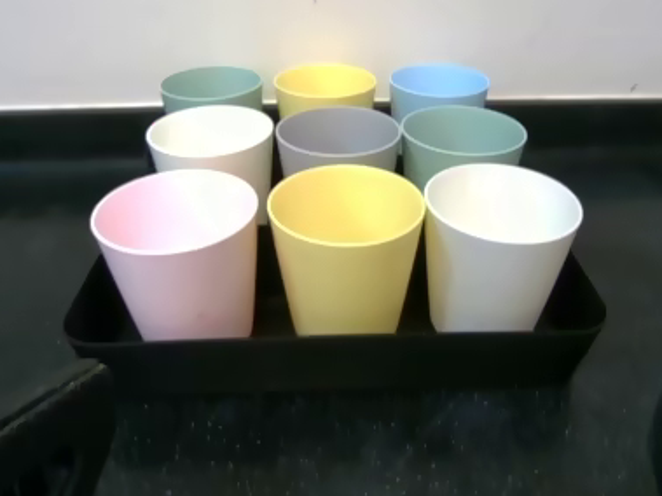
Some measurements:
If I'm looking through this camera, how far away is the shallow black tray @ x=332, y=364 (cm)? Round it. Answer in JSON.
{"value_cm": 28}
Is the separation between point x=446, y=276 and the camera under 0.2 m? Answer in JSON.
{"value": false}
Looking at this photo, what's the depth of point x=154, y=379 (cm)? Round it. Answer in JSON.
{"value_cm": 28}
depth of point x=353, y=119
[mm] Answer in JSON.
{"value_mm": 381}
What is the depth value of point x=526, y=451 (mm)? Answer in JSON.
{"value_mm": 260}
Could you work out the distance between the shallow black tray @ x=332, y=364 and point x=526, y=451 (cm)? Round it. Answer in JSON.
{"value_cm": 10}
